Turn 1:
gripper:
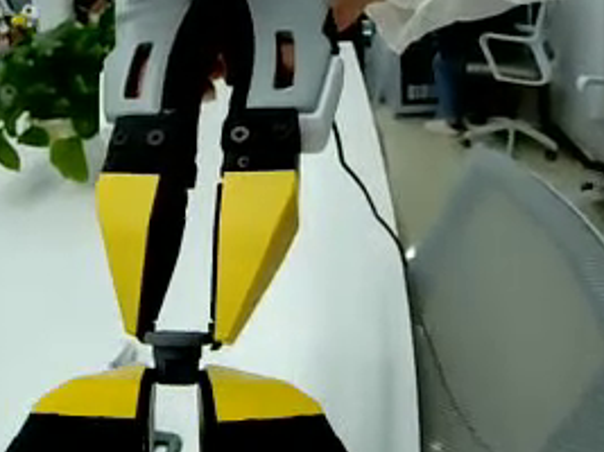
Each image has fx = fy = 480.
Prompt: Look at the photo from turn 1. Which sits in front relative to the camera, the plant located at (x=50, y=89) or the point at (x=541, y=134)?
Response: the plant located at (x=50, y=89)

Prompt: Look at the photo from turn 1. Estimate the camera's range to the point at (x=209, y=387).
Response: ~0.10m

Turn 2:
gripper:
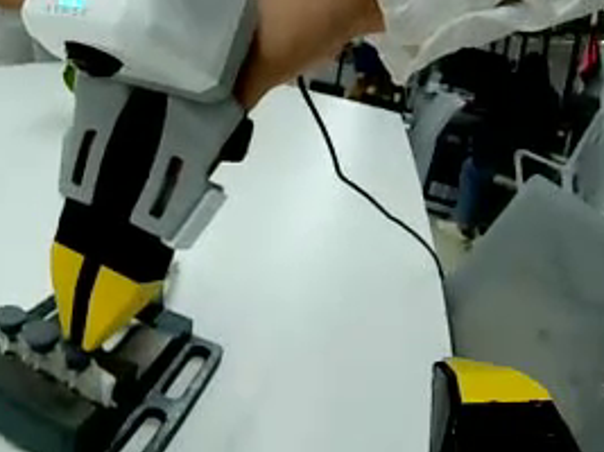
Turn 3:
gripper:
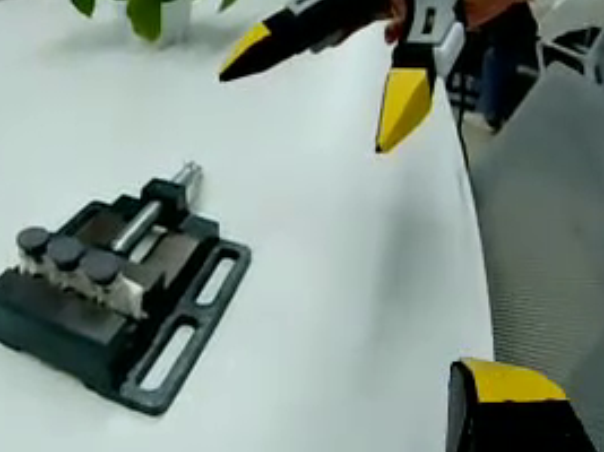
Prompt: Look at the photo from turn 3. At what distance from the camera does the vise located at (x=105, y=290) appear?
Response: ~0.23m

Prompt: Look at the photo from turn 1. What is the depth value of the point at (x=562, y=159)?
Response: ~2.40m

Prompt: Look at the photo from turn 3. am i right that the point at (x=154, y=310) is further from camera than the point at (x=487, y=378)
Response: yes

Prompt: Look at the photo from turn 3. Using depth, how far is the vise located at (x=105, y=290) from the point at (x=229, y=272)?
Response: ~0.11m

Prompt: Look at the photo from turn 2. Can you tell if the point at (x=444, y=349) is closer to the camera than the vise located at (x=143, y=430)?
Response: no

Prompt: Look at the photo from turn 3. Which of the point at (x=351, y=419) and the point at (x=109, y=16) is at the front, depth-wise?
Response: the point at (x=351, y=419)

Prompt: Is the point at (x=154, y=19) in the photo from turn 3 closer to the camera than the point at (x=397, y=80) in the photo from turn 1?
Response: yes

